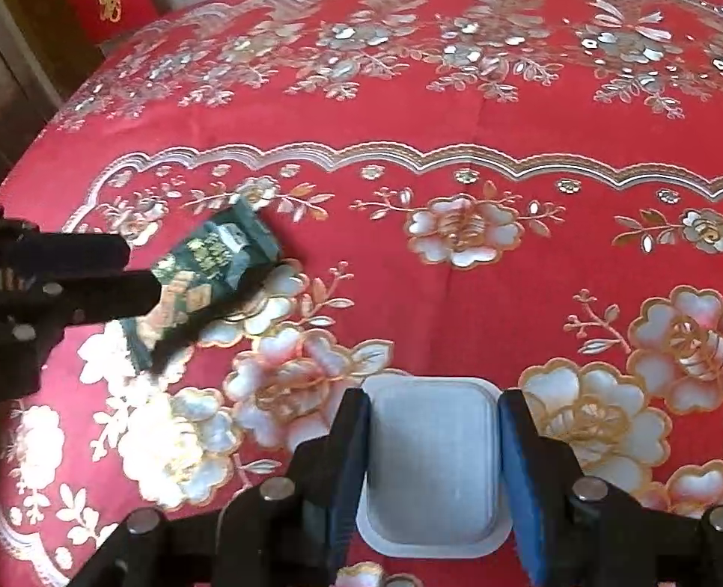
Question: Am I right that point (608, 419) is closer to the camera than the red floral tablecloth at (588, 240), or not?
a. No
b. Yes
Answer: b

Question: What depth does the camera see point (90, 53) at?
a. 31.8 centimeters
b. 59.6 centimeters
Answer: b

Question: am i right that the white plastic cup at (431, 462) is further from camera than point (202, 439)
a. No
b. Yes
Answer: a

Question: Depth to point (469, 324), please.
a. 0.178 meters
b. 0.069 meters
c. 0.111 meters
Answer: a

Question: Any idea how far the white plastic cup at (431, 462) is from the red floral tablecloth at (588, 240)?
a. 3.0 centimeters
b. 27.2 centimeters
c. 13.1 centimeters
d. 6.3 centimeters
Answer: c

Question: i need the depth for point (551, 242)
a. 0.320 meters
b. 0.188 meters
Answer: b

